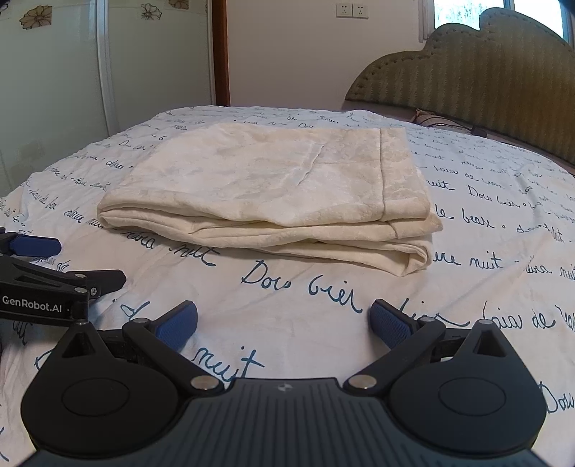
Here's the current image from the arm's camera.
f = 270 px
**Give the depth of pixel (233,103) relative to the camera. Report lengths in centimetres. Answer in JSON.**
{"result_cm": 150.0}

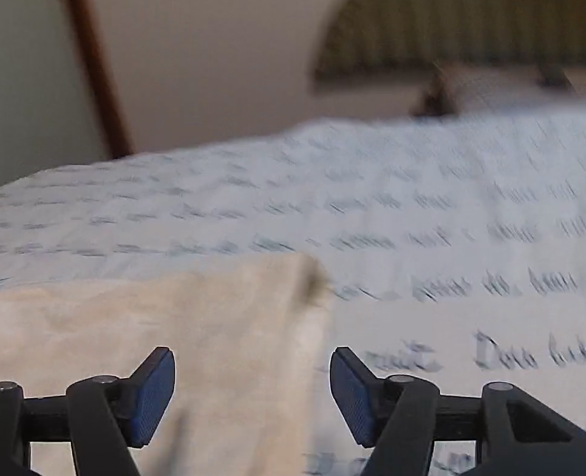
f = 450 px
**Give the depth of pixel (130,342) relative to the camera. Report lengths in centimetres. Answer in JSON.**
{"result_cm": 24.7}

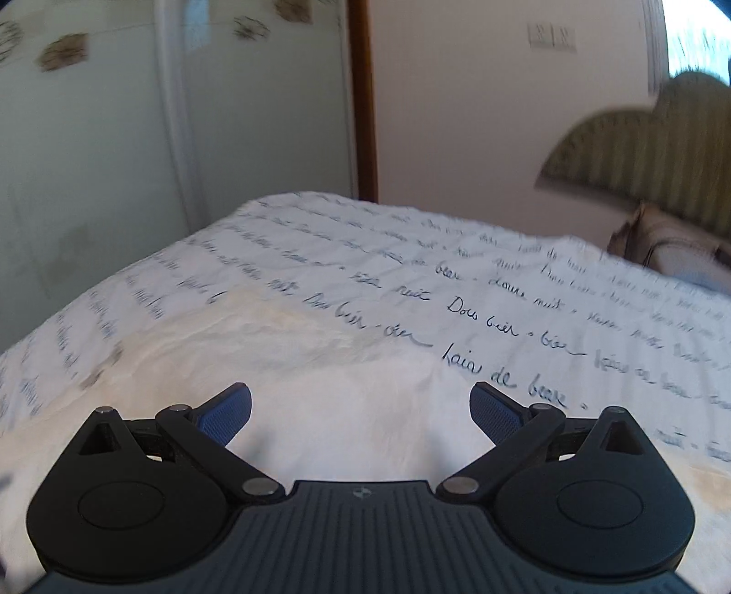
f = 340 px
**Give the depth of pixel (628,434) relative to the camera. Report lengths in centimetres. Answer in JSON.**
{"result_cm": 6.6}

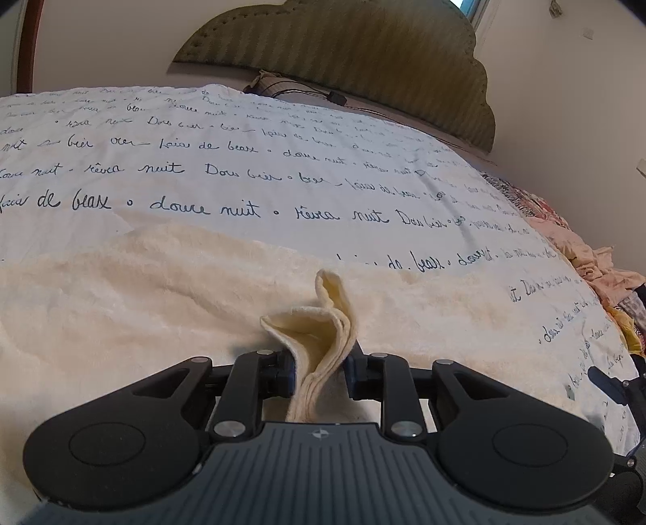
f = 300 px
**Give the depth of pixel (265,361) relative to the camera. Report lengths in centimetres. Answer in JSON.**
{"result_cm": 10.2}

